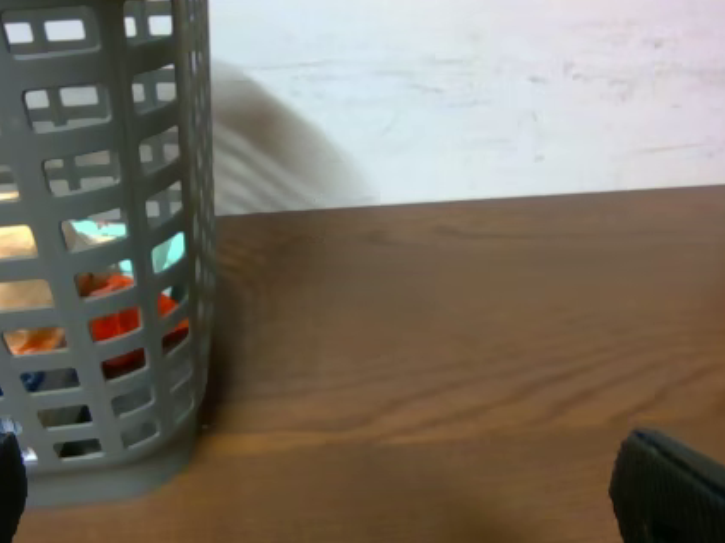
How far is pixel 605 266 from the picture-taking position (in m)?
0.515

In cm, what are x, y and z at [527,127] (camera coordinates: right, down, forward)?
(17.6, -15.5, 61.6)

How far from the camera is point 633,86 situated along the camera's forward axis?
2.008 feet

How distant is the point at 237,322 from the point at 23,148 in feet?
0.905

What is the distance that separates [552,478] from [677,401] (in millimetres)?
113

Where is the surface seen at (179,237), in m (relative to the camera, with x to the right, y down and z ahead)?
(-0.087, -0.016, 0.256)

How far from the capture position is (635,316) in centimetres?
44.6

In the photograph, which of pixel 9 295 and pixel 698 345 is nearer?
pixel 9 295

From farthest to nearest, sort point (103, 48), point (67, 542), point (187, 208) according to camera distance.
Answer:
1. point (67, 542)
2. point (187, 208)
3. point (103, 48)

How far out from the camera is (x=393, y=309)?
1.485 ft

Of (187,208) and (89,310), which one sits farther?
(187,208)

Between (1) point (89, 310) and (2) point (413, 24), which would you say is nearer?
(1) point (89, 310)

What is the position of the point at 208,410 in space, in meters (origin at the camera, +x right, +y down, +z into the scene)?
(-0.099, 0.089, 0.349)

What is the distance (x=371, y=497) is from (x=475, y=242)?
0.320m

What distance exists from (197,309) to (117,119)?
0.110m

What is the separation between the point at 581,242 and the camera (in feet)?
1.824

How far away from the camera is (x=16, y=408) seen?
22.8cm

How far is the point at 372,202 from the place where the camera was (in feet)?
2.087

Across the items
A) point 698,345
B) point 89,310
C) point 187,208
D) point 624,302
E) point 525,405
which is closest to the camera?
point 89,310

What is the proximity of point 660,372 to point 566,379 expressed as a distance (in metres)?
0.065

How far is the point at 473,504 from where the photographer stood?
29.3cm

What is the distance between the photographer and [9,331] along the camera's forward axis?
8.10 inches

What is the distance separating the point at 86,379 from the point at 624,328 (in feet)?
1.229
